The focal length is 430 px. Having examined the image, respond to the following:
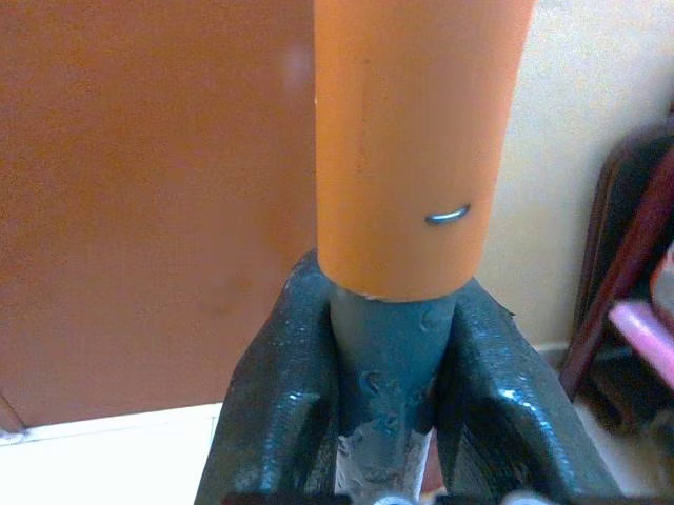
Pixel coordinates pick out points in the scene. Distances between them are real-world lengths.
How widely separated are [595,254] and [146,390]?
981mm

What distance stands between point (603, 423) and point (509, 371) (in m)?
1.095

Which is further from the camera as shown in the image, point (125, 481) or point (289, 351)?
point (125, 481)

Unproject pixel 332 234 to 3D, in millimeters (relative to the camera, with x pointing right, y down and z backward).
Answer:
(-2, -3, -60)

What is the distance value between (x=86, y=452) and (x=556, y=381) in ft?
3.547

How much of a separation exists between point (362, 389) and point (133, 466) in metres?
0.997

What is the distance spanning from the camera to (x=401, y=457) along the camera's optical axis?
0.262 ft

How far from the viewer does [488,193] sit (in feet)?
0.194

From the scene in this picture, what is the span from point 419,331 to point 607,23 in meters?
0.829

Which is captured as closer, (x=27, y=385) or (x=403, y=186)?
(x=403, y=186)

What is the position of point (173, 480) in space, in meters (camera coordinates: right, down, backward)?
(-0.340, 0.453, -0.850)

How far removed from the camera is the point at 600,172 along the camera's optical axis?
832 mm

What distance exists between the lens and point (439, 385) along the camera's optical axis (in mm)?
73

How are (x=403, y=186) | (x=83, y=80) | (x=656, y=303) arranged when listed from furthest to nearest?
1. (x=656, y=303)
2. (x=83, y=80)
3. (x=403, y=186)

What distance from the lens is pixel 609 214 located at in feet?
2.704

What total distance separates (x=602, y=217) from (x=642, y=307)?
18.5 centimetres

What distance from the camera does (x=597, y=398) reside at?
95.4 centimetres

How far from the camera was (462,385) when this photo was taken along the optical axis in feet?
0.211

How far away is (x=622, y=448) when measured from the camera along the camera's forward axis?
912 millimetres

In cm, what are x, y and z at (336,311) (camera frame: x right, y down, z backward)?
(-0.1, 0.9, -6.7)

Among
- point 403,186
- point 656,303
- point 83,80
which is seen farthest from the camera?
point 656,303

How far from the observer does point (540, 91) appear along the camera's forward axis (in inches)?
28.59

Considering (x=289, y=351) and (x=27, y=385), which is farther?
(x=27, y=385)
